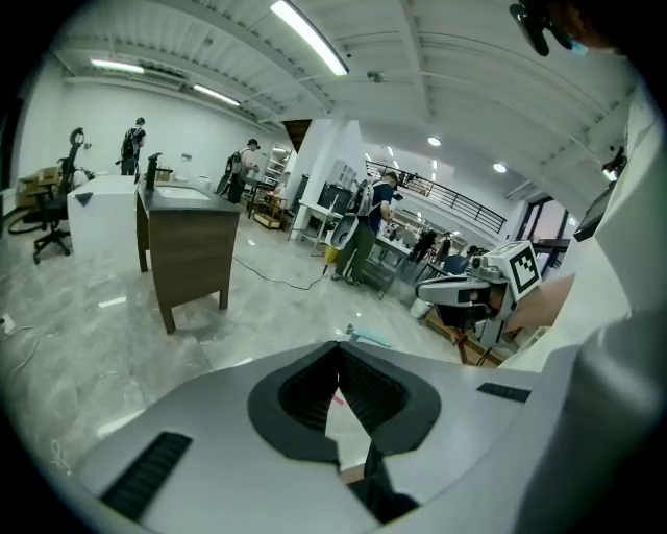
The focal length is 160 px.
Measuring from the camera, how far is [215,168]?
3490 mm

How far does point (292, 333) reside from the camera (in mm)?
1100

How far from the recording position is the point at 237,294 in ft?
3.896

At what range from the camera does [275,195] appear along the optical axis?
9.754 ft

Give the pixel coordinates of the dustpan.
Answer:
(368, 337)

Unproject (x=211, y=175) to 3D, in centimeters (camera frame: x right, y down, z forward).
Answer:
(-360.0, -262.6, 350.9)

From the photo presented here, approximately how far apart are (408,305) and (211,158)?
598.6cm

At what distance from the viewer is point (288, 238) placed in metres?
2.904

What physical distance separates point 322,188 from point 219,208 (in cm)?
275.3

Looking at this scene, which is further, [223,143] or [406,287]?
[223,143]

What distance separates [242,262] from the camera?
64.44 inches

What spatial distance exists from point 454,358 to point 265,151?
22.618 ft

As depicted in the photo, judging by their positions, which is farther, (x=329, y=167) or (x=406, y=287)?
(x=329, y=167)

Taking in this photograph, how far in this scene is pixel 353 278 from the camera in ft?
7.533

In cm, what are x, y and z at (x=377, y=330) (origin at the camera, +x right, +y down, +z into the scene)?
(43.6, 65.7, 152.5)

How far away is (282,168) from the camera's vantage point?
453.0 cm

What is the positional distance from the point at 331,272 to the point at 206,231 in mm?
1853
